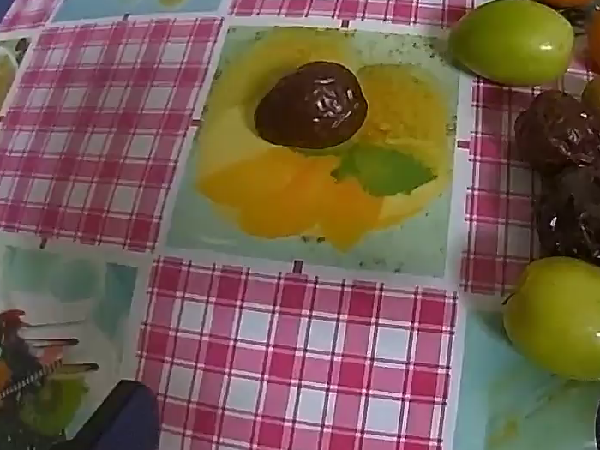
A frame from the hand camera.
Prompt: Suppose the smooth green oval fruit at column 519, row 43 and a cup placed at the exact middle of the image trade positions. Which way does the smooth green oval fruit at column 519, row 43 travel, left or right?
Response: left

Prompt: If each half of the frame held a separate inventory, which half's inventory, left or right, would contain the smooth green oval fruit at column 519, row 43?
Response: right

